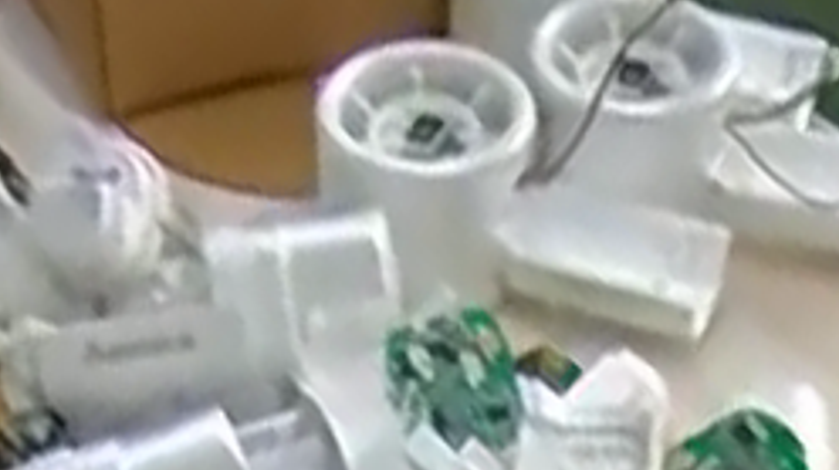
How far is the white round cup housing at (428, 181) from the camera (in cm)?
57.7
